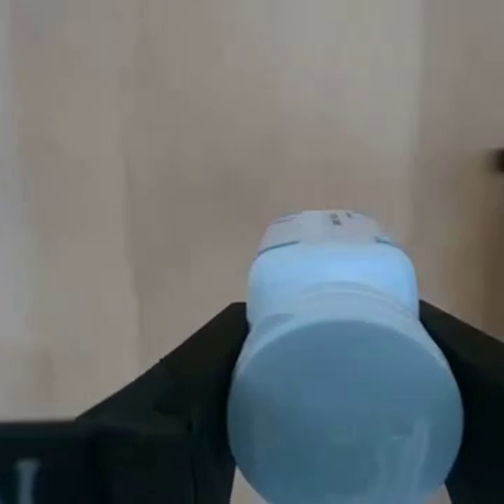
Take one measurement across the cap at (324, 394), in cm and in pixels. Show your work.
Real size: about 3.7 cm
Edges: (229, 395), (457, 393)
Apparent size = sqrt((457 - 229)^2 + (395 - 393)^2) = 228 px
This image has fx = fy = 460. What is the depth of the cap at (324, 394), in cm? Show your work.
Depth = focal length * real size / apparent size = 460 * 3.7 / 228 = 7.5 cm
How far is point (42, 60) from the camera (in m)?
0.206
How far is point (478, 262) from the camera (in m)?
0.228
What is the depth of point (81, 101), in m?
0.210
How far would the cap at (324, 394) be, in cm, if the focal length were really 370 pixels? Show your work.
Depth = focal length * real size / apparent size = 370 * 3.7 / 228 = 6.0 cm
